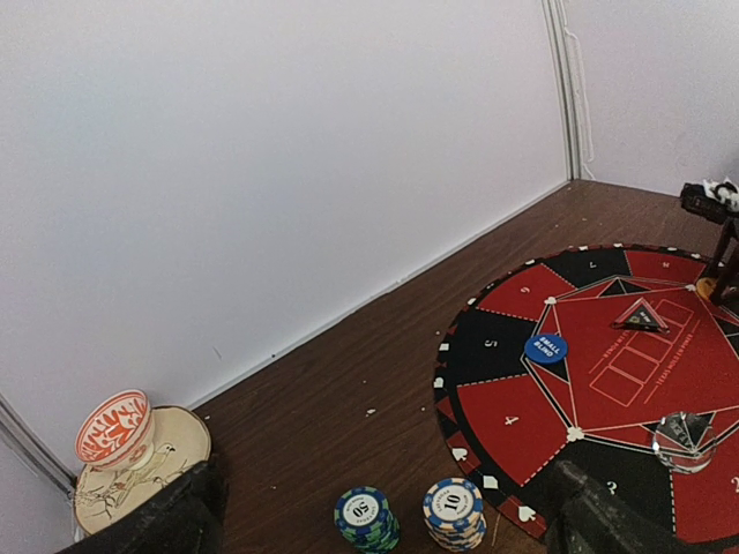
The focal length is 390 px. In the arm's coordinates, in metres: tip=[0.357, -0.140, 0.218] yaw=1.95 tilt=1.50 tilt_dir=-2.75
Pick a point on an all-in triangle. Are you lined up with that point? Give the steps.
All-in triangle: pixel (640, 317)
Where the gripper would land if lowered straight down: below the picture
Gap right in the picture ~ 0.261 m
Gap up in the picture ~ 0.268 m
Picture right, in the arm's axes = (cos(yaw), sin(yaw)) = (cos(1.95), sin(1.95)) = (-0.370, 0.929)
Picture up, in the arm's axes = (-sin(yaw), cos(yaw)) = (-0.929, -0.370)
Move = gap right * picture right + gap up * picture up = 0.261 * (-0.370, 0.929) + 0.268 * (-0.929, -0.370) = (-0.346, 0.143) m
Target = tip + move = (0.357, -0.140) + (-0.346, 0.143) = (0.011, 0.003) m
Length of the move = sqrt((-0.346)**2 + 0.143**2) = 0.374 m
Lined up (within 0.02 m)? 0.374 >= 0.02, so no
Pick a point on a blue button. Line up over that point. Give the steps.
Blue button: pixel (545, 349)
Where the gripper would land if lowered straight down: below the picture
Gap right in the picture ~ 0.132 m
Gap up in the picture ~ 0.259 m
Picture right, in the arm's axes = (cos(yaw), sin(yaw)) = (cos(1.95), sin(1.95)) = (-0.370, 0.929)
Picture up, in the arm's axes = (-sin(yaw), cos(yaw)) = (-0.929, -0.370)
Move = gap right * picture right + gap up * picture up = 0.132 * (-0.370, 0.929) + 0.259 * (-0.929, -0.370) = (-0.289, 0.027) m
Target = tip + move = (0.357, -0.140) + (-0.289, 0.027) = (0.068, -0.113) m
Length of the move = sqrt((-0.289)**2 + 0.027**2) = 0.290 m
Lined up before moving (within 0.02 m)? 0.290 >= 0.02, so no
